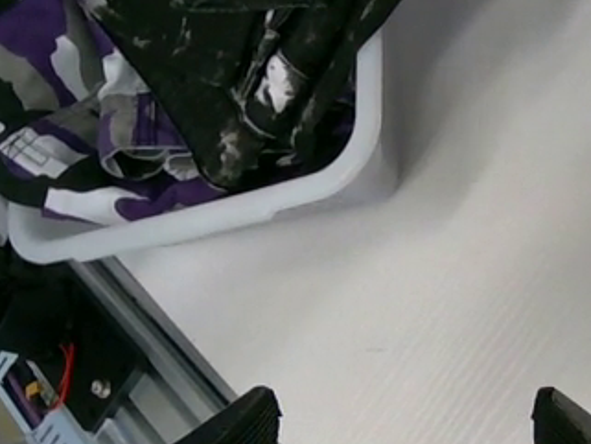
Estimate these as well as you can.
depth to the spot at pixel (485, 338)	0.395 meters
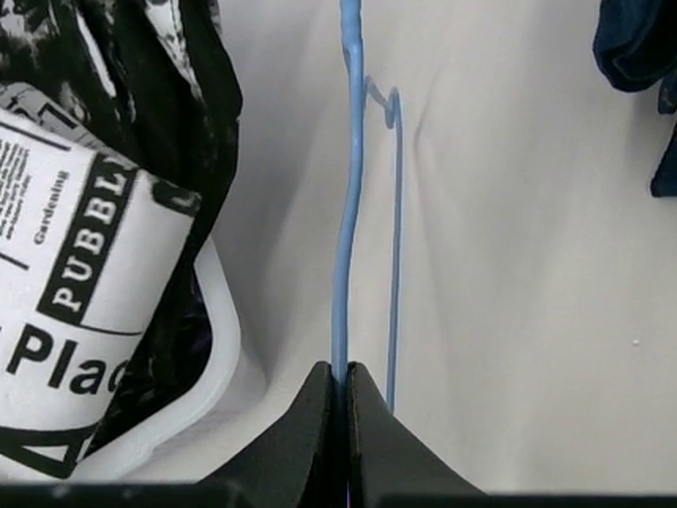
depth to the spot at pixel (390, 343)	0.357 meters
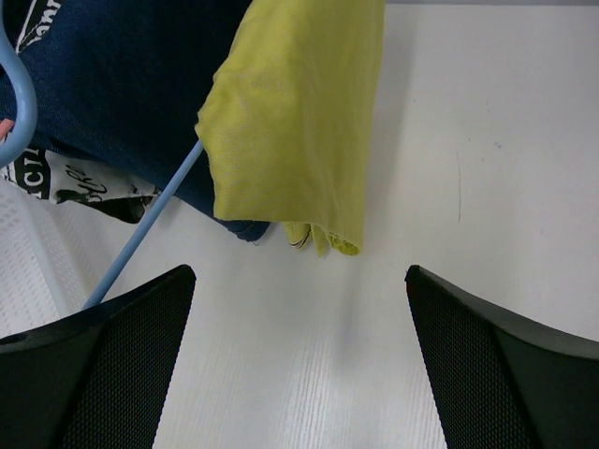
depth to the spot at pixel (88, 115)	0.211 meters
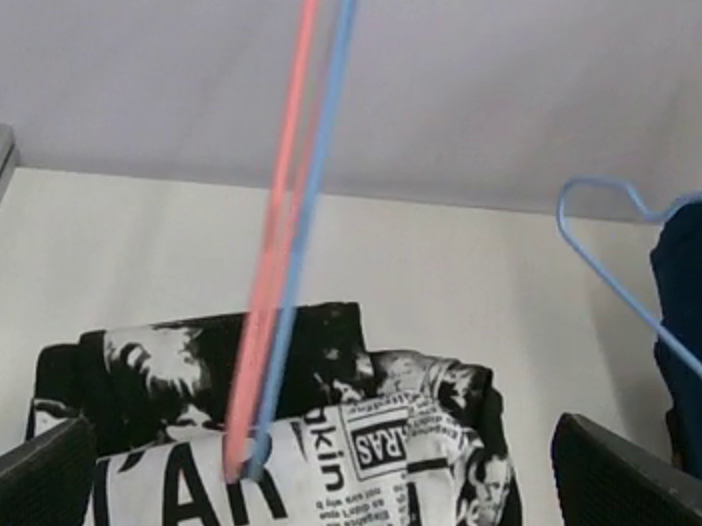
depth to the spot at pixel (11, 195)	0.736 meters
